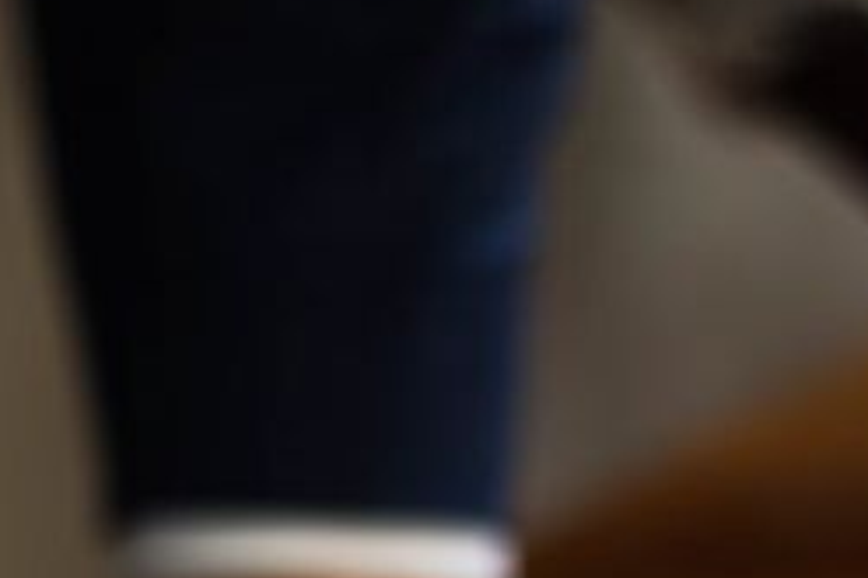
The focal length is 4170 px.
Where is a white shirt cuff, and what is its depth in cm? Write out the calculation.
Pixel: (313, 551)
Edges: (117, 551), (512, 555)
Size in the image = √((512 − 117)² + (555 − 551)²) = 395 px
Actual size ≈ 8.0 cm
Depth = focal length × actual size ÷ size in the image = 4170 × 8.0 ÷ 395 = 84.5 cm
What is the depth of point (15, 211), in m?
1.073
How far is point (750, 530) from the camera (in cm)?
97.3
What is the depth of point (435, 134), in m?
0.851
